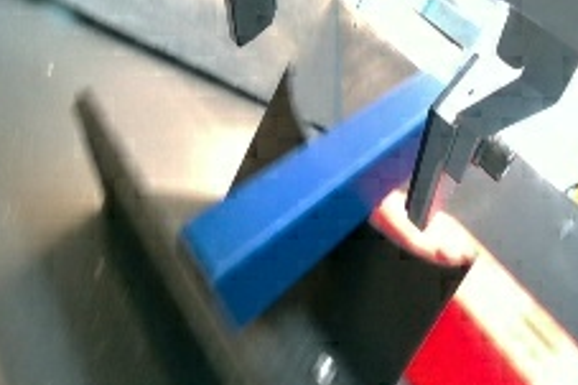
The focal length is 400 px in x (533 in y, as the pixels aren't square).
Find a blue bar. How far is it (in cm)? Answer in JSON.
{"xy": [253, 246], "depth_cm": 12.4}
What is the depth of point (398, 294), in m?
0.178
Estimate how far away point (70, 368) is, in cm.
11.3
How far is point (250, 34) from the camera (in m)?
0.178
